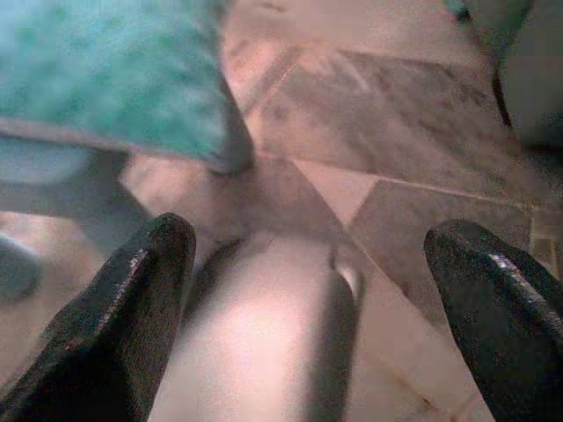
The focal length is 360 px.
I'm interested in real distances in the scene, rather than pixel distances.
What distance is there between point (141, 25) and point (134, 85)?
0.102 feet

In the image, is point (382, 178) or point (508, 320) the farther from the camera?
point (382, 178)

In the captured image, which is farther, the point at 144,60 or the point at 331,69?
the point at 331,69

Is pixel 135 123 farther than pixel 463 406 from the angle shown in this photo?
No

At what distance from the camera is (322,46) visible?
0.780 metres

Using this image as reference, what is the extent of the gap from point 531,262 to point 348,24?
2.864 ft

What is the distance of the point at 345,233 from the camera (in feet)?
1.744

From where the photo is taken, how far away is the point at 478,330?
0.077 metres

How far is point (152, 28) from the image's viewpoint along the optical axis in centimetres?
18.4

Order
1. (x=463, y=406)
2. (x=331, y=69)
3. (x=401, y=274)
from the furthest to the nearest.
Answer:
(x=331, y=69)
(x=401, y=274)
(x=463, y=406)

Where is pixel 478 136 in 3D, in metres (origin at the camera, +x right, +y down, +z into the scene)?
(0.339, -0.130, 0.612)

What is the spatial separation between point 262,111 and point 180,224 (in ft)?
2.057

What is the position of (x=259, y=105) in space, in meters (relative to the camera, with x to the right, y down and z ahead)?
(-0.045, -0.210, 0.699)

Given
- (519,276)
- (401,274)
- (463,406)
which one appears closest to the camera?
(519,276)

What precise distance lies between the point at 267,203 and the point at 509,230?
1.186 ft

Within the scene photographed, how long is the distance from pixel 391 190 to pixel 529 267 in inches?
20.38

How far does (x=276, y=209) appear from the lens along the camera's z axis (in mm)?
559

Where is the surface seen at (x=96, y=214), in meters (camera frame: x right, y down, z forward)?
(-0.142, 0.002, 0.270)

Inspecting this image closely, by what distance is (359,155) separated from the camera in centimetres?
61.0

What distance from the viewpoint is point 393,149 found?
24.07 inches

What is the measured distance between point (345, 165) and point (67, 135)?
45.9cm

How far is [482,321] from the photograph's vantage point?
0.075 m

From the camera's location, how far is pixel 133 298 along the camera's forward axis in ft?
0.206
